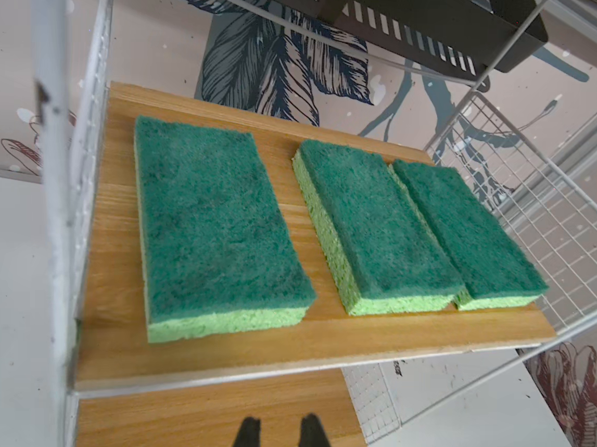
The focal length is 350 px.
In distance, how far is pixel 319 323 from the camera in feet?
0.574

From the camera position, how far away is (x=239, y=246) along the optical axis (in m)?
0.156

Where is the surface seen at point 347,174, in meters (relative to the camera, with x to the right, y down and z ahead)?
(0.032, -0.030, 0.234)

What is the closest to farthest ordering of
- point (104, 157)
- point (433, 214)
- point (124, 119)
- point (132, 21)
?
point (104, 157) → point (124, 119) → point (433, 214) → point (132, 21)

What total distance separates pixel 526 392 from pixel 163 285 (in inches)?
26.30

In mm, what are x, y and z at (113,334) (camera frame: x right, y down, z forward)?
(-71, 40, 130)

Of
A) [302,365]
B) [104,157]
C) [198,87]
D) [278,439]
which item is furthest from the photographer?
[198,87]

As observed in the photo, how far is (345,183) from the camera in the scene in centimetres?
22.5

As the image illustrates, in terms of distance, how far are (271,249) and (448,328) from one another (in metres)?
0.120

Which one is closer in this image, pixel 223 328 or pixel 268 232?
pixel 223 328

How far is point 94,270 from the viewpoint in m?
0.143

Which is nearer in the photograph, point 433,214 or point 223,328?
point 223,328

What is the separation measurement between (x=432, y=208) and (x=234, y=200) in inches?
5.70

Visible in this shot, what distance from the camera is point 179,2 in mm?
384

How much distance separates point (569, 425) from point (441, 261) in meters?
0.638

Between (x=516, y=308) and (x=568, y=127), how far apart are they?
541mm

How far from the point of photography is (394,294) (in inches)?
7.23

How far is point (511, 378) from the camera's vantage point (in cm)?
60.2

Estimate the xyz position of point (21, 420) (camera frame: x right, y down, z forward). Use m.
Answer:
(-0.239, 0.159, 0.286)

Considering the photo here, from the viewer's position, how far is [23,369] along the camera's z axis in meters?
0.309

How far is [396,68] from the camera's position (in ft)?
1.660

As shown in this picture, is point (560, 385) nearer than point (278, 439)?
No

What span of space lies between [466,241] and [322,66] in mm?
325
